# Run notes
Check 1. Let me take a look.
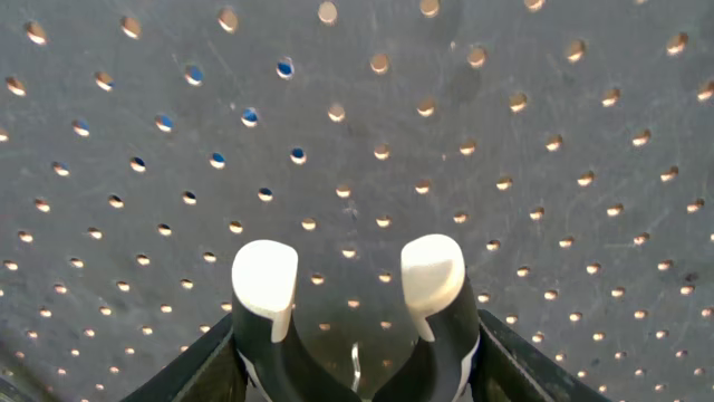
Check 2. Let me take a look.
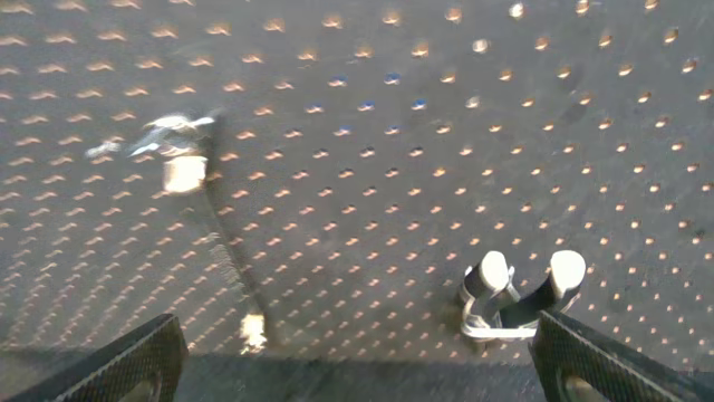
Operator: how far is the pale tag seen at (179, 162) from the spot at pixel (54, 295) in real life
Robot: 219 millimeters
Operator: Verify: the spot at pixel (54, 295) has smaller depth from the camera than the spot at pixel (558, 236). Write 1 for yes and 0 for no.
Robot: 0
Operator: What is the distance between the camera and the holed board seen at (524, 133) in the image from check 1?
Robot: 107 millimeters
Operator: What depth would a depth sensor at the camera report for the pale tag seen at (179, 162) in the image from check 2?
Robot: 176 millimeters
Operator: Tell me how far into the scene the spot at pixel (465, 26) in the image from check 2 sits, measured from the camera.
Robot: 153 millimeters
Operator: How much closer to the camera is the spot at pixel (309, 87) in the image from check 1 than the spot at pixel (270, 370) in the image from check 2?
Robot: 216 millimeters
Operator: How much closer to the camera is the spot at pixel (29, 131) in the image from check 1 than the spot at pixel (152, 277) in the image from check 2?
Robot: 161 millimeters
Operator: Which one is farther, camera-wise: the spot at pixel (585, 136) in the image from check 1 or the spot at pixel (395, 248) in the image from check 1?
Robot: the spot at pixel (395, 248) in the image from check 1
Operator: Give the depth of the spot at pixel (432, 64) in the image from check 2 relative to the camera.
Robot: 163 millimeters
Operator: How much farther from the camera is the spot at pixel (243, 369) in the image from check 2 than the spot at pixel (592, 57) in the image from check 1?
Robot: 223 millimeters
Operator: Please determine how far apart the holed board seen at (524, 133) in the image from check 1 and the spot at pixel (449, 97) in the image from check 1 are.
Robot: 26 millimeters
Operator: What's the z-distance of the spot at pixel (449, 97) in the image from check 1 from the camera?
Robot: 102 millimeters
